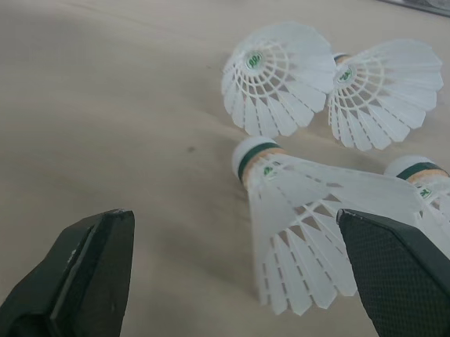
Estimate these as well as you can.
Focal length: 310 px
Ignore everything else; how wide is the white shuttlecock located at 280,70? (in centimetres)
Approximately 7.3 cm.
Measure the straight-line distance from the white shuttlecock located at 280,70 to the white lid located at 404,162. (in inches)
Approximately 3.4 in.
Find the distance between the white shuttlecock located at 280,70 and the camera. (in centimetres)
Approximately 18.4 cm.
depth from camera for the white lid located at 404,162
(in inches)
Approximately 6.5 in.
